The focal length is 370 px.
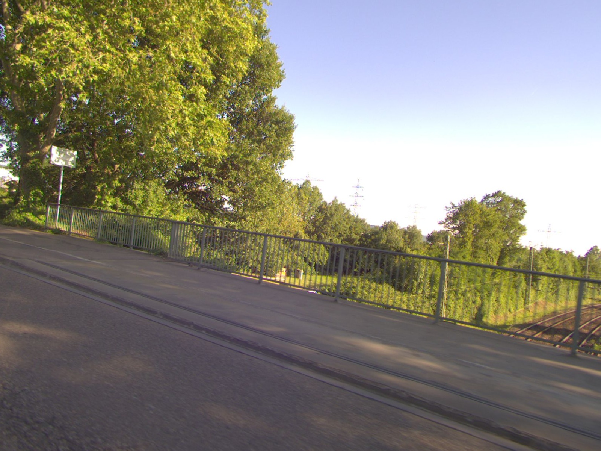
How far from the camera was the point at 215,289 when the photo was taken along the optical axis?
790cm

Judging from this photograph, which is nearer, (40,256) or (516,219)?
(40,256)

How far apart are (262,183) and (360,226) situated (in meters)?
44.9

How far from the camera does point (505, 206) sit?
60.9m

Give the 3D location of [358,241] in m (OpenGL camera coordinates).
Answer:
(10.57, -2.91, -67.86)

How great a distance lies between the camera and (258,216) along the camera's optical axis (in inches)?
1002

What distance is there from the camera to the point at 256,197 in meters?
24.7

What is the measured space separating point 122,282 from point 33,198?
545 inches

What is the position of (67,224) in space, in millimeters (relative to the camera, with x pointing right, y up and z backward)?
(-11389, 61, -17993)

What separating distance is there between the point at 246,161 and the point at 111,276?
15635 millimetres

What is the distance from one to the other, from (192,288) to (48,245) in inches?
298

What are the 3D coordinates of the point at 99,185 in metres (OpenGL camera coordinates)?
(-9.62, 1.87, -17.73)

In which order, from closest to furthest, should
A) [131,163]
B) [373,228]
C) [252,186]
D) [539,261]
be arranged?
[131,163], [252,186], [373,228], [539,261]

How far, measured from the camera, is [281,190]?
103 ft

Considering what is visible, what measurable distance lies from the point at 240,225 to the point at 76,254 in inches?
663

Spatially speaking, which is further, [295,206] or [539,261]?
[539,261]

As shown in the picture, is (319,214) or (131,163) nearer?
(131,163)

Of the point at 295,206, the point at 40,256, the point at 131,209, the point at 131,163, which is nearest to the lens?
the point at 40,256

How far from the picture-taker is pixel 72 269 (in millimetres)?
8261

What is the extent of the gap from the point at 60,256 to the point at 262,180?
17.2 m

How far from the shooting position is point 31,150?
17782 millimetres

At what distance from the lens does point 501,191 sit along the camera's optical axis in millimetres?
59490

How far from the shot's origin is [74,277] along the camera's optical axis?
7.45m
